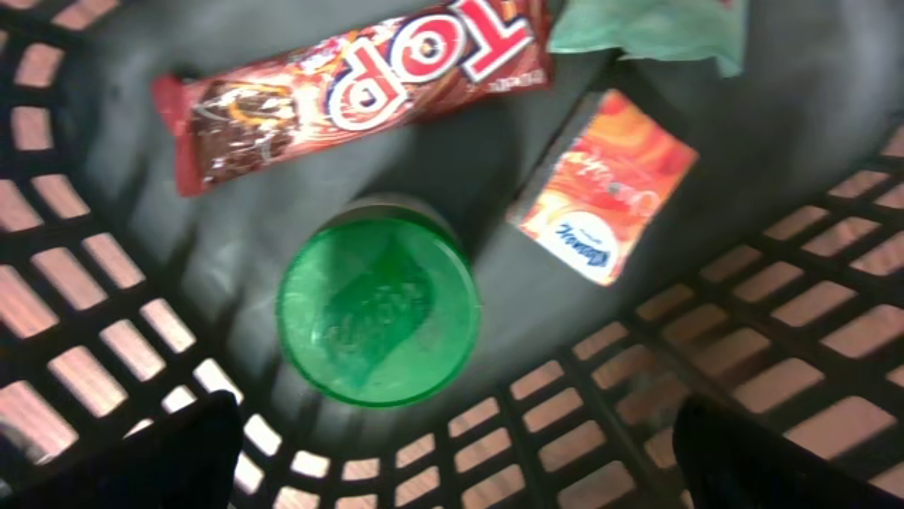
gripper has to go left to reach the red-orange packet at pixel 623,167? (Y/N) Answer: N
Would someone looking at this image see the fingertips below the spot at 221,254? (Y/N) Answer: Y
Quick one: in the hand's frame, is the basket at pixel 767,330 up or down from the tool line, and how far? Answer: down: 3.2 centimetres
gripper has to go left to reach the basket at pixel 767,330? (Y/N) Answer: N
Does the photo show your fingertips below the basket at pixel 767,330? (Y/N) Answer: Y
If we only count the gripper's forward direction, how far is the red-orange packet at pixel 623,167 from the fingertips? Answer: 12.3 centimetres
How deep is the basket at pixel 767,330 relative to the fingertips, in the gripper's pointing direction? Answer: 7.6 centimetres
